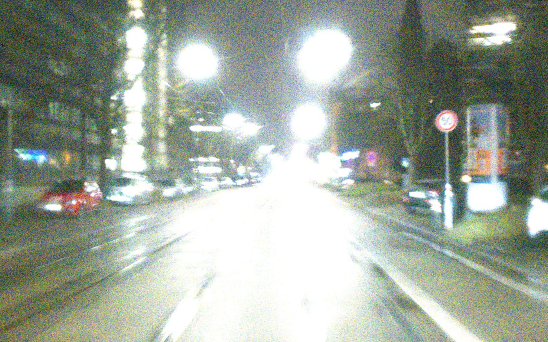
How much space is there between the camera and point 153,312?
21.4 ft

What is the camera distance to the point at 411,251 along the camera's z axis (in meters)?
12.1

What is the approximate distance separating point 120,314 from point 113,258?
440 cm

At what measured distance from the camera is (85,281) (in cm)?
857

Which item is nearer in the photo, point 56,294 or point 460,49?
point 56,294

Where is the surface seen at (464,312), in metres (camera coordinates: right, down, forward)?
(2.23, 1.58, 6.71)

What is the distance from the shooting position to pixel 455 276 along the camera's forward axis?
919cm

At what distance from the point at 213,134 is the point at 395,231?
5316cm

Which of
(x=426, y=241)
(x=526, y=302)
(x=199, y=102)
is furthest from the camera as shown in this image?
(x=199, y=102)

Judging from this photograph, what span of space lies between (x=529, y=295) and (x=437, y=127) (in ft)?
34.4

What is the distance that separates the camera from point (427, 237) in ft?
49.1

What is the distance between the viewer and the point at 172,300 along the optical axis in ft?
23.5

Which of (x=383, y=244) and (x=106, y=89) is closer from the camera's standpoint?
(x=383, y=244)

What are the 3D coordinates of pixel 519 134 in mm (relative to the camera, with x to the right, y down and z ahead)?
(7015, -996, 16334)

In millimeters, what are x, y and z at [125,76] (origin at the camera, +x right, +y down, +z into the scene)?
(-8374, -5071, 33410)

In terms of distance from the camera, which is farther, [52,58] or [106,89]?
[106,89]

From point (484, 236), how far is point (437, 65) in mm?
5974

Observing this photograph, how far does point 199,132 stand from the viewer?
185 ft

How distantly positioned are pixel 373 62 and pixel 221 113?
26179mm

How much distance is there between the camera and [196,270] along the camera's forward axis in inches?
370

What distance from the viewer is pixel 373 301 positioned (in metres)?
7.23

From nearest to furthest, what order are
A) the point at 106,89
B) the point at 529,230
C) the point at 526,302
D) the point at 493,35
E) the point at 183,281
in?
the point at 526,302, the point at 183,281, the point at 529,230, the point at 493,35, the point at 106,89

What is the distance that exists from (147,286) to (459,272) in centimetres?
501
